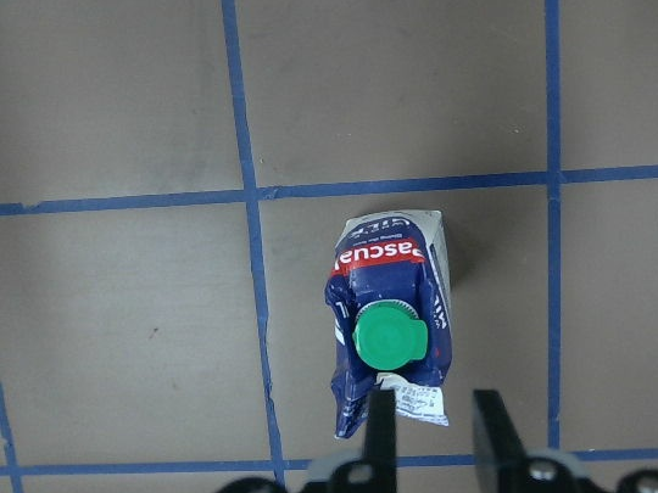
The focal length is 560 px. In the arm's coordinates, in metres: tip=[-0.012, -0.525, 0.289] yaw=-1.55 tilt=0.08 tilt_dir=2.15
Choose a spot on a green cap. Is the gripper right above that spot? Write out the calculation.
Green cap: at (391, 337)
Where the gripper would land: (433, 314)
Gap right in the image ≈ -0.020 m
Gap up in the image ≈ -0.010 m
Image right, in the arm's axes = (cos(yaw), sin(yaw)) = (cos(-1.55), sin(-1.55)) = (0.021, -1.000)
Image up, in the arm's axes = (-sin(yaw), cos(yaw)) = (1.000, 0.021)
Move = gap right × image right + gap up × image up = -0.020 × (0.021, -1.000) + (-0.010) × (1.000, 0.021) = (-0.010, 0.020) m
Target = tip + move = (-0.012, -0.525) + (-0.010, 0.020) = (-0.022, -0.505) m
Length of the move = √((-0.010)² + 0.020²) = 0.022 m
Lined up (within 0.02 m)? 0.022 ≥ 0.02, so no
